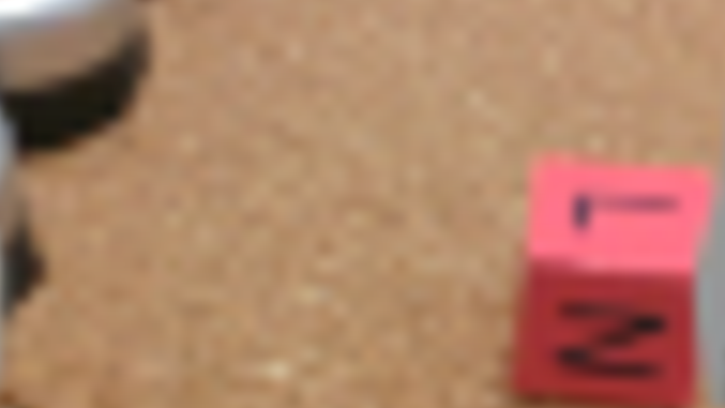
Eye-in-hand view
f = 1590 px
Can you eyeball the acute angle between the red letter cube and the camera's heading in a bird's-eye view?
about 5 deg
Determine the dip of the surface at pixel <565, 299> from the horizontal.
about 89 deg
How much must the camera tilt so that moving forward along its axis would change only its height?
about 55 deg
